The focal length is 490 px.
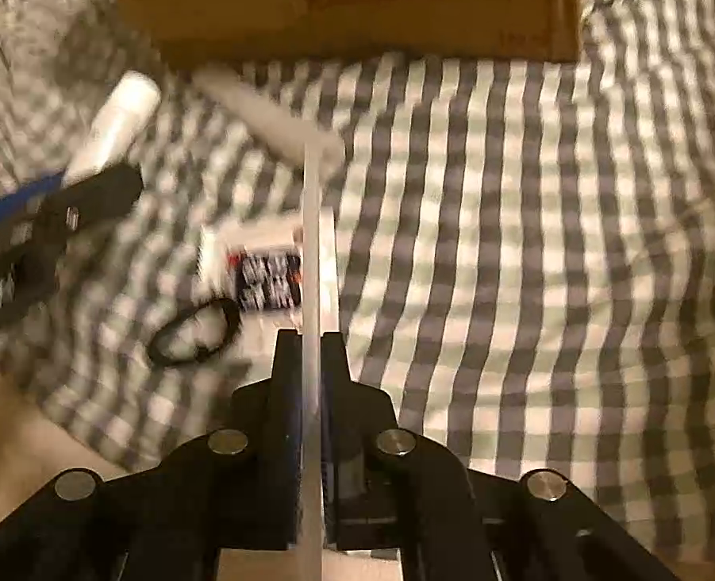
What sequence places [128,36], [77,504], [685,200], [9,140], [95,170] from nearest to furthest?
[77,504], [95,170], [685,200], [9,140], [128,36]

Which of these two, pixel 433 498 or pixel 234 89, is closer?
pixel 433 498

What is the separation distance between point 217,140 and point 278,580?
0.219 m

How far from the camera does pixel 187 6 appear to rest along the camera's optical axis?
230 mm

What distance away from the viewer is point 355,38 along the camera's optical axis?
24.2cm

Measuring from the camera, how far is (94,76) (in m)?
0.297

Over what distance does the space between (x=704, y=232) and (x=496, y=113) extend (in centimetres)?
11.8

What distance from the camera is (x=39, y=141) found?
0.253 meters

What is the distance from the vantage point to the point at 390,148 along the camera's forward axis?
233mm

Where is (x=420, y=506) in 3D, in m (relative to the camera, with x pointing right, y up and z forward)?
(0.010, -0.034, 0.070)

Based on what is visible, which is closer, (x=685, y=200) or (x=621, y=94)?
(x=685, y=200)

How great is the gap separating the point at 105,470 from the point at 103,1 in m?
0.384

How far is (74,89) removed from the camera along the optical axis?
294mm

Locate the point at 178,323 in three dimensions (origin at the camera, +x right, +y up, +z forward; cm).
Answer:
(-7.8, -1.6, 20.5)

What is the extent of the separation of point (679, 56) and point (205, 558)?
1.056 ft

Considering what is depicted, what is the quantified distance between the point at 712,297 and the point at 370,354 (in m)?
0.149

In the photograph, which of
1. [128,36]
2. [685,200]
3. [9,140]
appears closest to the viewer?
[685,200]

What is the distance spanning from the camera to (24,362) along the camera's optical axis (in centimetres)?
20.8

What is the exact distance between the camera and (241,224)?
0.749 feet

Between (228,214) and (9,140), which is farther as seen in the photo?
(9,140)

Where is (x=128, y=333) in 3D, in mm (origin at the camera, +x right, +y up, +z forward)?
(-104, -22, 208)

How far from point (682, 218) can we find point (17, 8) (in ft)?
1.642

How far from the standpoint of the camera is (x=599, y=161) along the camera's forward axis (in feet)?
0.687
